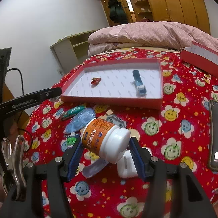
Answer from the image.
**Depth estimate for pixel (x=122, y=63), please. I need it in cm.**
31.9 cm.

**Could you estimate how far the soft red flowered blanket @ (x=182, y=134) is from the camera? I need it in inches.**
5.7 in.

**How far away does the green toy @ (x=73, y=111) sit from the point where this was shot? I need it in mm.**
249 mm.

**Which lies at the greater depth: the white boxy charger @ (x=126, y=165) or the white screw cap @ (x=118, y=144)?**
The white boxy charger.

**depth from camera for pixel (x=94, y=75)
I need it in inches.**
13.8 in.

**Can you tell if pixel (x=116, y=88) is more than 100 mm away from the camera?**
Yes.

